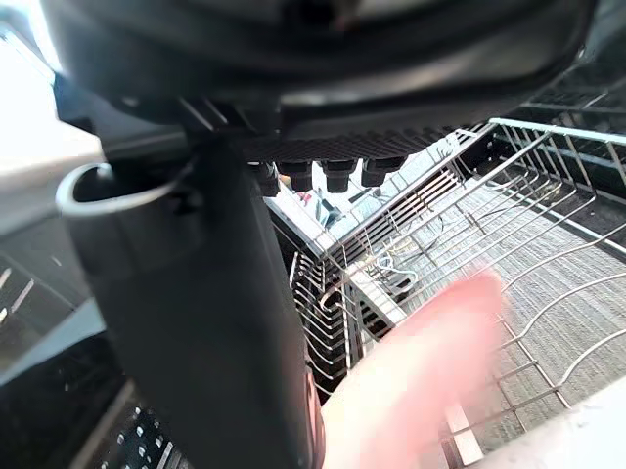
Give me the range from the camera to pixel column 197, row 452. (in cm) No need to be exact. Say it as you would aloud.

six centimetres

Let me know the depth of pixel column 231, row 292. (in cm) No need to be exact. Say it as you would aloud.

six centimetres

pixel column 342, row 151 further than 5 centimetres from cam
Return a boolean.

true

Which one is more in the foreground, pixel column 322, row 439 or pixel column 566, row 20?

pixel column 566, row 20

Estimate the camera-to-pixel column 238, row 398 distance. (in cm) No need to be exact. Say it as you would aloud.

six centimetres

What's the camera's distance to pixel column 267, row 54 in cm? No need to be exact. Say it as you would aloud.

four centimetres

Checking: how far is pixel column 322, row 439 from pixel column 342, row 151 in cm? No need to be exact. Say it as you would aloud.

ten centimetres

